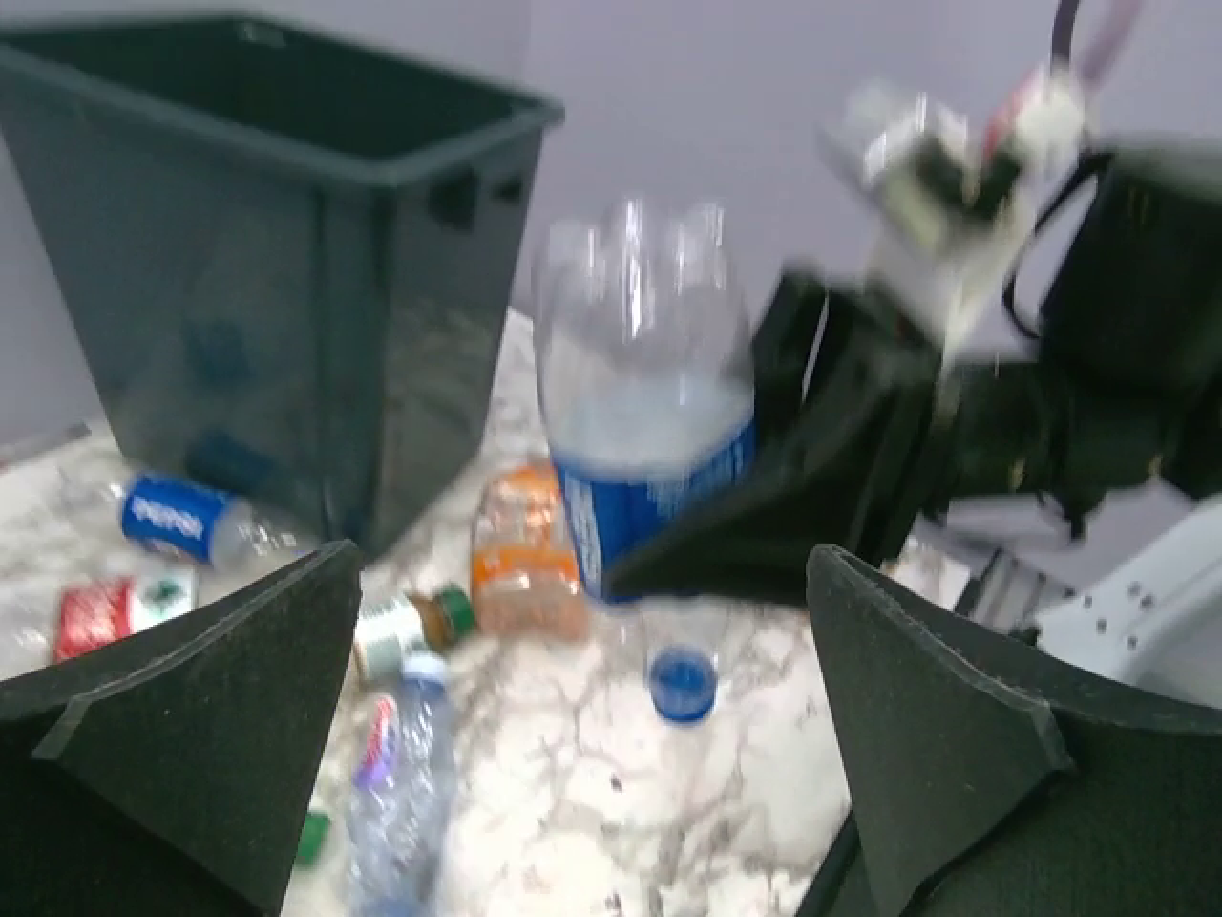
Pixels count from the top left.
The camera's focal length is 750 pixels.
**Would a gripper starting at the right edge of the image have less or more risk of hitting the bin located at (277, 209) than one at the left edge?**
less

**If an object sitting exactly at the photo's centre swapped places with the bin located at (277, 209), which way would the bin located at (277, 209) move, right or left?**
right

